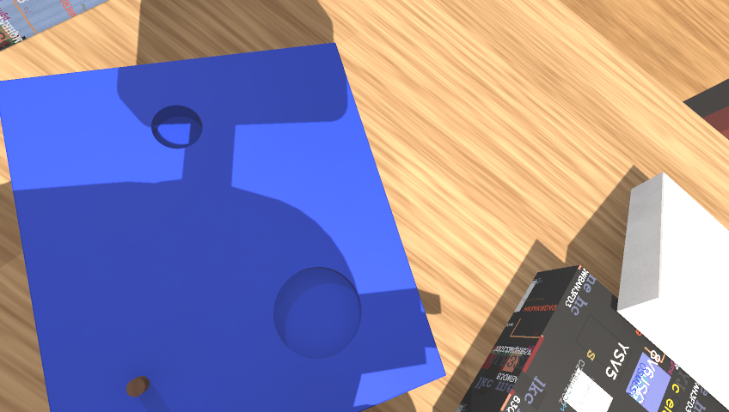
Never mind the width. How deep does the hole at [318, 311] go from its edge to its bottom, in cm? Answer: 0.3
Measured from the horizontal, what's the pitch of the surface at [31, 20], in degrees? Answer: 90
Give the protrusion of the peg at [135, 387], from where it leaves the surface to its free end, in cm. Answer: 0.6
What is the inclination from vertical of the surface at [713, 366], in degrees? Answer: 20
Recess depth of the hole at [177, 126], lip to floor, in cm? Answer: 0.8
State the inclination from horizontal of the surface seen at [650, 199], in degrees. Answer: 90
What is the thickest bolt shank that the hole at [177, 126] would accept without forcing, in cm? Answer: 1.6
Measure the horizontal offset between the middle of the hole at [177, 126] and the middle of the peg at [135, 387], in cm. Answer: 8.2
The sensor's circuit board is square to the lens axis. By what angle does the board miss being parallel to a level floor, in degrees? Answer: 22
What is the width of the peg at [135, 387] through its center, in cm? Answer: 0.5
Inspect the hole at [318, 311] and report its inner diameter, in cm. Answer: 3.0
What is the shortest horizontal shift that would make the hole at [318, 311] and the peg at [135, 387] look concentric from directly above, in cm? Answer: 5.5
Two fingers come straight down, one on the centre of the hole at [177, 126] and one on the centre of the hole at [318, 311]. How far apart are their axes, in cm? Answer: 7.9
